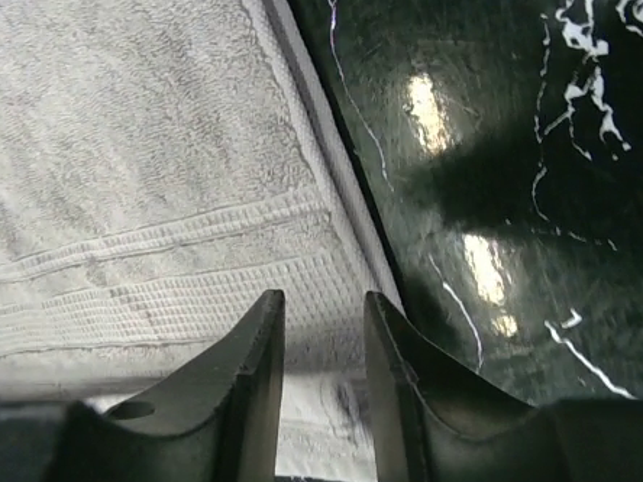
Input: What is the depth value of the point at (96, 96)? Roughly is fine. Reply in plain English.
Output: The point at (96, 96) sits about 22 centimeters away.
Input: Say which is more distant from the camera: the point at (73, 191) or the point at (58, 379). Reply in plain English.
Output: The point at (58, 379).
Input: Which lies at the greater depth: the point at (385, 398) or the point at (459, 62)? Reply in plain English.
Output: The point at (459, 62) sits farther back.
